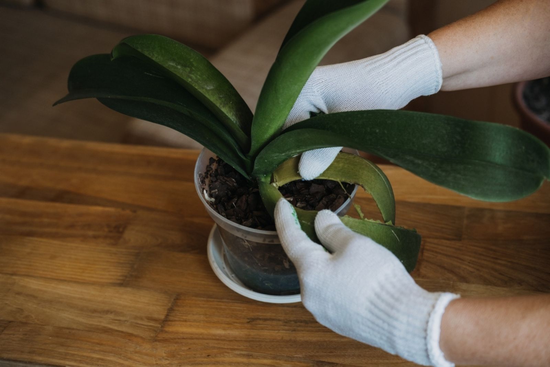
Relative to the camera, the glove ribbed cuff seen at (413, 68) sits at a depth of 24.1 in.
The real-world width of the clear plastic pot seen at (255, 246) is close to 4.9 in.
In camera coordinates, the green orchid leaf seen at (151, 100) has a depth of 21.7 in.
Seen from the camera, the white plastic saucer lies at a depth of 24.8 in.
